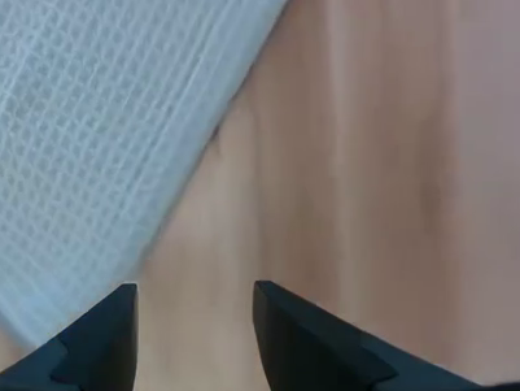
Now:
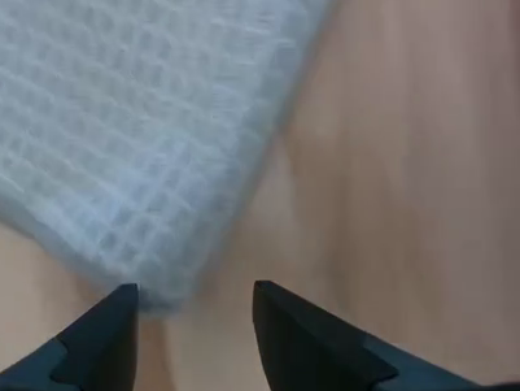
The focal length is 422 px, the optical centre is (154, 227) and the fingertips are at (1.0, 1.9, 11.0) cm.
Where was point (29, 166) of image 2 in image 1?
out of view
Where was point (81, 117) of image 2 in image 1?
[26, 238]
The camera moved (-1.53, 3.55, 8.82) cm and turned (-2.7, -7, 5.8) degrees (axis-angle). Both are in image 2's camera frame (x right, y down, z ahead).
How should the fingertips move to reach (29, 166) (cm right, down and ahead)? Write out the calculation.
In image 1: out of view, so can't triangulate
Depth ≈ 14.0 cm
Right of the camera = (x − centre x) × depth / focal length = (29 − 154) × 14.0 / 422 = -4.1 cm
Down from the camera = (y − centre y) × depth / focal length = (166 − 227) × 14.0 / 422 = -2.0 cm
Offset = (right, down, depth) − fingertips = (-4.1, -2.0, 14.0) − (1.0, 1.9, 11.0) = (-5.1, -3.9, 3.0) cm
Between the fingers? no
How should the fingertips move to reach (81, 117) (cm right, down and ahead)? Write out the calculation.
In image 1: (26, 238)
Lens distortion: small
Without the rotation = (26, 238) rotated by (2.7, 7, -5.8) degrees = (81, 228)
Shift in y = 228 − 117 = 111 px
Pixels from centre = 228 − 227 = 1 px
Depth = (focal length × move down − pixels from centre × move ahead) / shift = (422 × 3.55 − 1 × 8.82) / 111 = (1498.1 − 8.82) / 111 = 1489.28 / 111 = 13.4 cm
Right of the camera = (x − centre x) × depth / focal length = (81 − 154) × 13.4 / 422 = -2.3 cm
Down from the camera = (y − centre y) × depth / focal length = (117 − 227) × 13.4 / 422 = -3.5 cm
Offset = (right, down, depth) − fingertips = (-2.3, -3.5, 13.4) − (1.0, 1.9, 11.0) = (-3.3, -5.4, 2.4) cm
Between the fingers? no
